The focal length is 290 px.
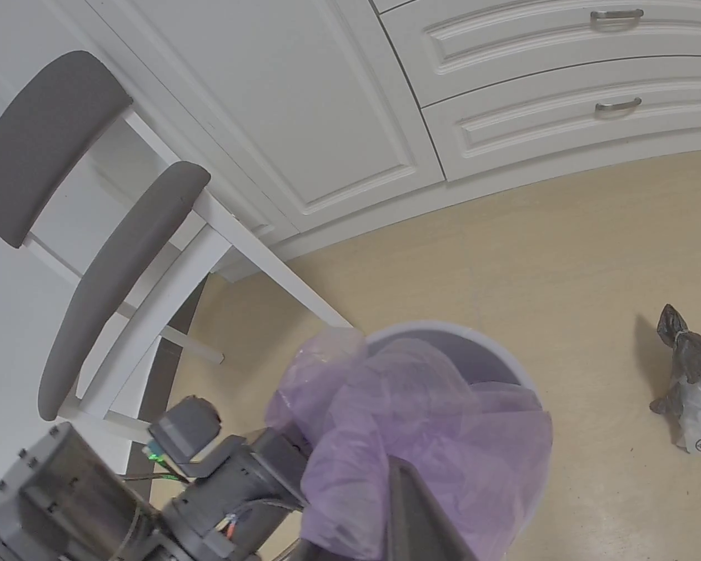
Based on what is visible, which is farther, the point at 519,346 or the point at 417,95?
the point at 417,95

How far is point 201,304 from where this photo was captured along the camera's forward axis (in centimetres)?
108.1

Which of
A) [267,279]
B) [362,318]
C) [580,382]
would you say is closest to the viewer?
[580,382]

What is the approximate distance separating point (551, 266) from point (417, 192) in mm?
345

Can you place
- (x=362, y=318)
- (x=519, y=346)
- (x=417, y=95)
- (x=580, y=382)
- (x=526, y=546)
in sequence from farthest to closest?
(x=362, y=318)
(x=417, y=95)
(x=519, y=346)
(x=580, y=382)
(x=526, y=546)

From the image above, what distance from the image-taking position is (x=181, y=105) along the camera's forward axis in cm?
50.3

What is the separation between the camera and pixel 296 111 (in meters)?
0.52

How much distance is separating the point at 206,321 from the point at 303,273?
44.1 centimetres

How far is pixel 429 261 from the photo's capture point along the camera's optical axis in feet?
2.05

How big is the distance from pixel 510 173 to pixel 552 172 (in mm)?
104

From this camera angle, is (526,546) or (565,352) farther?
(565,352)

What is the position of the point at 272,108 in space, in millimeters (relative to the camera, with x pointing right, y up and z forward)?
(-154, 334, 518)

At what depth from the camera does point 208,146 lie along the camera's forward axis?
58.3 centimetres

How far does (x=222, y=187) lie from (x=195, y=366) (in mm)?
575

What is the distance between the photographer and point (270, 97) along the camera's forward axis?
50.0 cm

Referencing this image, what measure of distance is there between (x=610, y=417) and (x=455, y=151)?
55.7 centimetres

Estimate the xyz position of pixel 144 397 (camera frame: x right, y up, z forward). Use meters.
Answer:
(-0.711, -0.374, 0.818)

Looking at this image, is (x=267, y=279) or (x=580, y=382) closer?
(x=580, y=382)

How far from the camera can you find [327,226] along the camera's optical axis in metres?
0.78

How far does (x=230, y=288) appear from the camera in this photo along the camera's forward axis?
1.01m

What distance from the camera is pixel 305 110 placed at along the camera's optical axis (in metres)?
0.52

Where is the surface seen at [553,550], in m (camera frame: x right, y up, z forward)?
(0.266, -0.353, 0.226)

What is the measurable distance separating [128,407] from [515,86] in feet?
4.31
